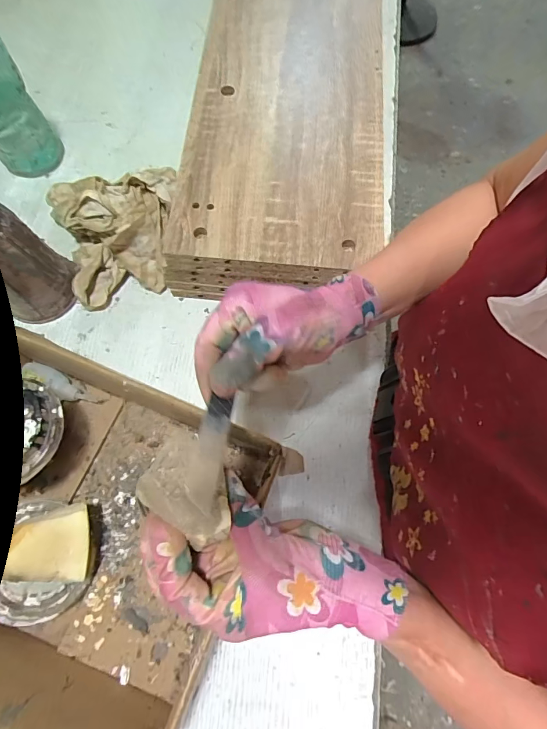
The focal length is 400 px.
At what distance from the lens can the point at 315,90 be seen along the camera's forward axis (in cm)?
50.3

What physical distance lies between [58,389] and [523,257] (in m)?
0.43

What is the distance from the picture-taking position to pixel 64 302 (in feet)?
1.60

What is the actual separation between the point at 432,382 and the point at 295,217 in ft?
0.85

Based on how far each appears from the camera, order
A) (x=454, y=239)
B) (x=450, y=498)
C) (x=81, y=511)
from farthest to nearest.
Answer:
(x=81, y=511), (x=454, y=239), (x=450, y=498)

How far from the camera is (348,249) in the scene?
437mm

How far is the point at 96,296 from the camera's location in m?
0.49

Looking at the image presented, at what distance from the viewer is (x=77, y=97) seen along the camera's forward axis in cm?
60.9

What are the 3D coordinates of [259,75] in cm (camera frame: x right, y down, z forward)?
(-1.8, -36.8, 50.9)

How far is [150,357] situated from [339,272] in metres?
0.24

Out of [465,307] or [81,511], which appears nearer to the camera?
[465,307]

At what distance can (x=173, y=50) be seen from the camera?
653mm

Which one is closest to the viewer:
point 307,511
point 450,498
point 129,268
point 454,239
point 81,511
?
point 450,498

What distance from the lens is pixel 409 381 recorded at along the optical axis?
12.72 inches

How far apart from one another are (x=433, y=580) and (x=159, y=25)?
83.3 centimetres

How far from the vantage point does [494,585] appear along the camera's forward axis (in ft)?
0.66

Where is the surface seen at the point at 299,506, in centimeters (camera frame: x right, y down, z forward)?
(2.8, 15.3, 42.9)

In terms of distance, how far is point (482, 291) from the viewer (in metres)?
0.23

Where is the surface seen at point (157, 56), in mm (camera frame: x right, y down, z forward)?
(-188, -500, 648)

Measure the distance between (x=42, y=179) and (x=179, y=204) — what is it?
0.866 feet

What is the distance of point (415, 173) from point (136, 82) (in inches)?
57.51

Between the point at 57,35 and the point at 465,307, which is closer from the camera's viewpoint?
the point at 465,307

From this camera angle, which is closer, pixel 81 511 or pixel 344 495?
pixel 81 511
